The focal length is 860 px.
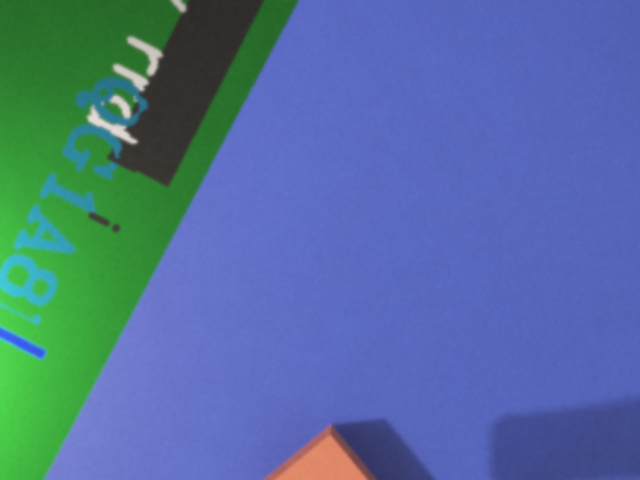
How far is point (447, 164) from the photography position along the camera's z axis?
23.7 cm

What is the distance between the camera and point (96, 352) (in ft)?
0.78

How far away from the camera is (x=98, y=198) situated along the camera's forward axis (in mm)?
240

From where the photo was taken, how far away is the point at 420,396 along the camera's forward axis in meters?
0.23

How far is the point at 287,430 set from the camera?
9.25 inches

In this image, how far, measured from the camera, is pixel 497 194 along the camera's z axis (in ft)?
0.78

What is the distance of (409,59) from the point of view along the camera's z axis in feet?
0.78

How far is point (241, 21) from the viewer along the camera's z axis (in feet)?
0.79
